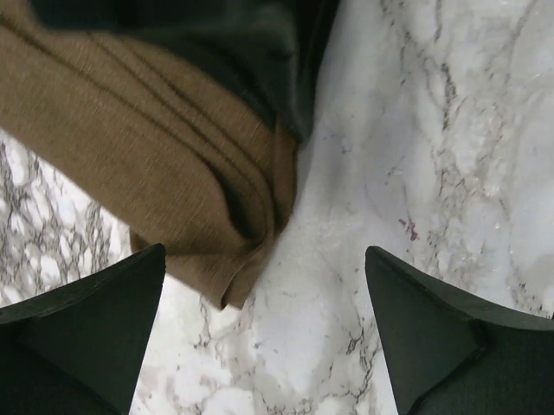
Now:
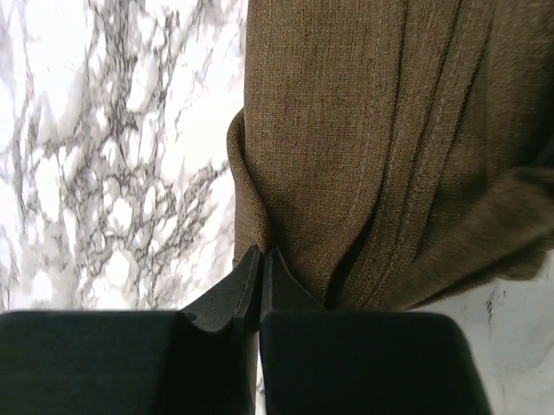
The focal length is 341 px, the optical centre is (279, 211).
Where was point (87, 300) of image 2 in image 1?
hidden
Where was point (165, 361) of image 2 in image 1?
on the gripper
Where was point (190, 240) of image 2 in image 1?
[106, 261]
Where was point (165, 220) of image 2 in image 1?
[82, 255]
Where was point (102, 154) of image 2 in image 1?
[13, 228]
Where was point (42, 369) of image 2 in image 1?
on the gripper
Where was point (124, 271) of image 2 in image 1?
hidden
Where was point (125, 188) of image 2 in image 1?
[42, 246]
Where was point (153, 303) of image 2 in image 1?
hidden
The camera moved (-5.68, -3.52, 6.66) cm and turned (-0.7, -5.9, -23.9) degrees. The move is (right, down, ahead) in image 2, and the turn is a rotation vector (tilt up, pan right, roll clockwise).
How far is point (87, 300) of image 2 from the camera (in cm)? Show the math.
In image 1: hidden, so can't triangulate
Depth by eye: about 28.4 cm
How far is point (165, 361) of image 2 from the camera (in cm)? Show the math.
In image 1: it moves with the camera, so can't triangulate
Depth by eye: about 3.4 cm
